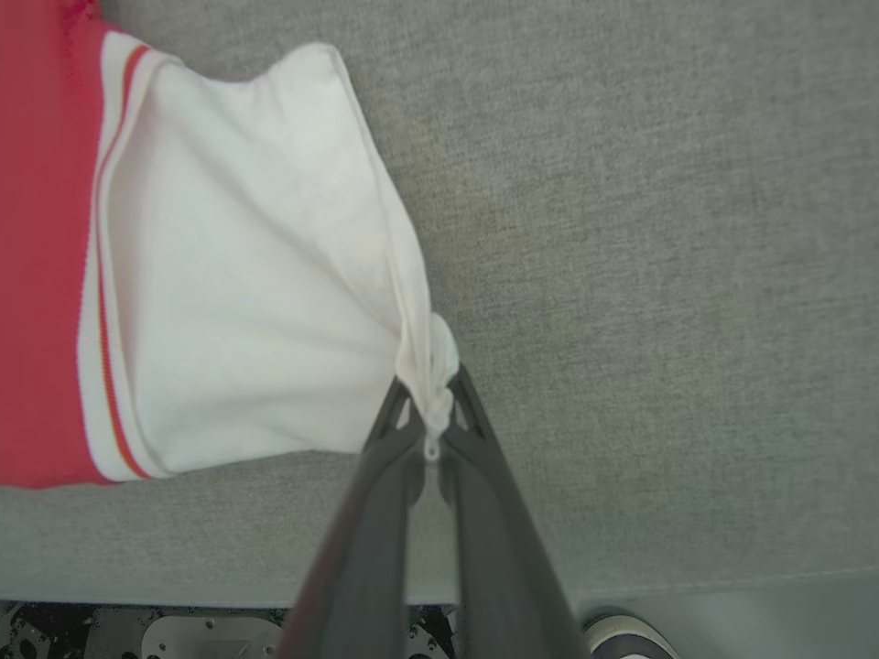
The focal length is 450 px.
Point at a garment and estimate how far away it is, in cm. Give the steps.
Position in the image: (79, 275)
Edge pixels: (142, 44), (142, 477)
Size in pixels = 477 - 44 = 433 px
Physical size ~ 12.2 cm
Distance from the camera = focal length * physical size / size in pixels = 450 * 12.2 / 433 = 12.7 cm
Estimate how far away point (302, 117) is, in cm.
11.5
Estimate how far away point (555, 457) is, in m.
0.14
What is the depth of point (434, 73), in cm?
11.5
